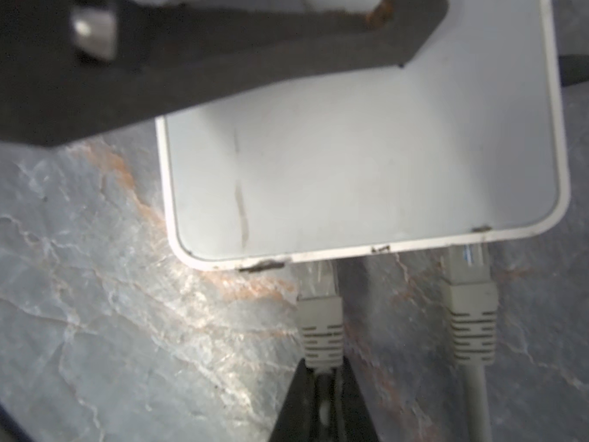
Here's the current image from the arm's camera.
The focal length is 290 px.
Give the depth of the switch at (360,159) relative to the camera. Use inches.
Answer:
2.9 inches.
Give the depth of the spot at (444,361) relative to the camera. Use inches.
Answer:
3.7 inches.
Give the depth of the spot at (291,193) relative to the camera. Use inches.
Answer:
3.0 inches.
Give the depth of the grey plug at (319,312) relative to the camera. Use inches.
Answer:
3.3 inches.
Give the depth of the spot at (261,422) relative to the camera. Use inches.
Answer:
4.1 inches.
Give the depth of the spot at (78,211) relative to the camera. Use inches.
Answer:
4.4 inches.
